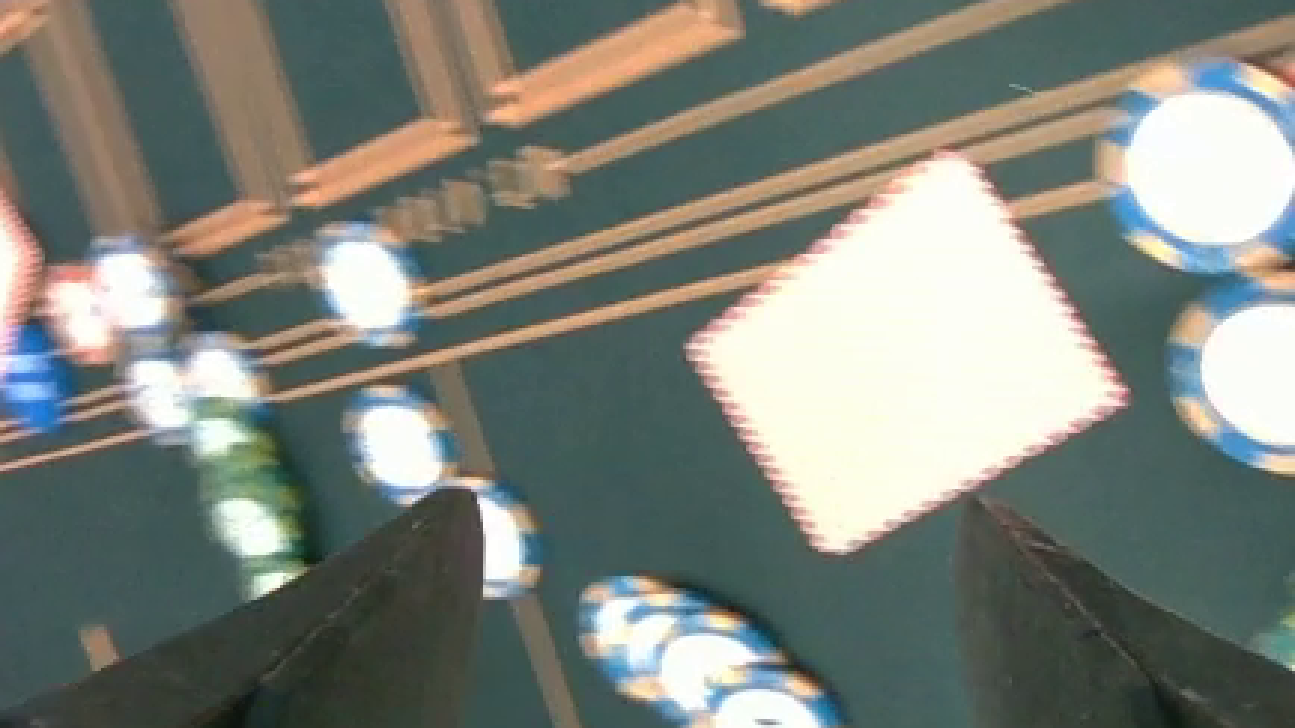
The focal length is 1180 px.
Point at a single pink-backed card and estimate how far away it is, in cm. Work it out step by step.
Location: (908, 353)
Edge pixels: (820, 239), (980, 484)
Apparent size = √((980 − 820)² + (484 − 239)²) = 293 px
Physical size ≈ 6.7 cm
Distance from the camera = focal length × physical size ÷ apparent size = 1180 × 6.7 ÷ 293 = 27.0 cm
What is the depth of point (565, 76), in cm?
29.8
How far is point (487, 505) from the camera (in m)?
0.356
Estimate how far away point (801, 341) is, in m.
0.282
